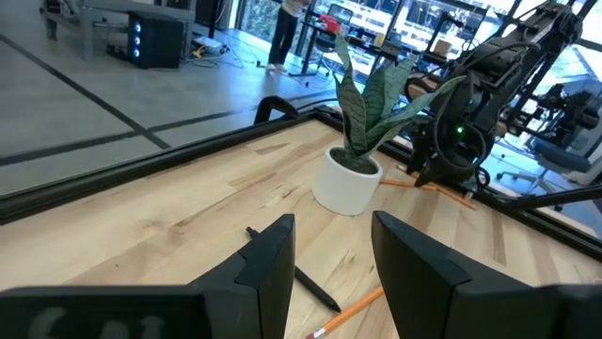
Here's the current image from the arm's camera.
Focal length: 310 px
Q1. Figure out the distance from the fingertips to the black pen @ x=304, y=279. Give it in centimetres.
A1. The Euclidean distance from the gripper fingertips to the black pen @ x=304, y=279 is 24.9 cm.

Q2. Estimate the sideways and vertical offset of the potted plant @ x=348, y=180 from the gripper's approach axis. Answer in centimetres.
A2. In the end effector's frame, pointing the fingers straight at the potted plant @ x=348, y=180 calls for a shift of 5.4 cm to the right and 10.8 cm down.

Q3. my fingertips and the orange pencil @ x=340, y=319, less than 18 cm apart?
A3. No.

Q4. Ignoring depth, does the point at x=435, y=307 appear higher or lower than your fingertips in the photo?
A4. The point at x=435, y=307 is lower in the photo.

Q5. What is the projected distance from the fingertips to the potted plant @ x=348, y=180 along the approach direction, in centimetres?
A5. The approach-axis offset between the TCP and the potted plant @ x=348, y=180 is 32.1 cm.

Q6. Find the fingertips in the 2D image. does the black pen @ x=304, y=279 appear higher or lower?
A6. The black pen @ x=304, y=279 is lower in the 2D image.

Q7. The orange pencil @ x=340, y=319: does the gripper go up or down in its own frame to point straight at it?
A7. For pointing at the orange pencil @ x=340, y=319, the required vertical shift in gripper coordinates is down.

